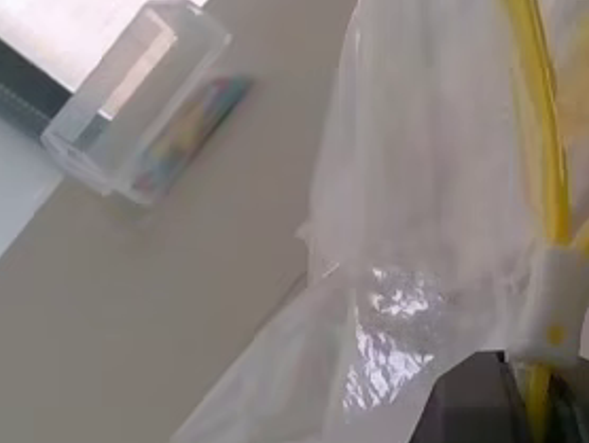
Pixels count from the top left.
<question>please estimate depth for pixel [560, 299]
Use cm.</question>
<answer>About 8.7 cm</answer>
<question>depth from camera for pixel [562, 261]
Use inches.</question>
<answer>About 3.5 in</answer>
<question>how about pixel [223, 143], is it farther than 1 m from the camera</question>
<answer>No</answer>
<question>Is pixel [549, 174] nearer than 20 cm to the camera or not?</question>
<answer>Yes</answer>
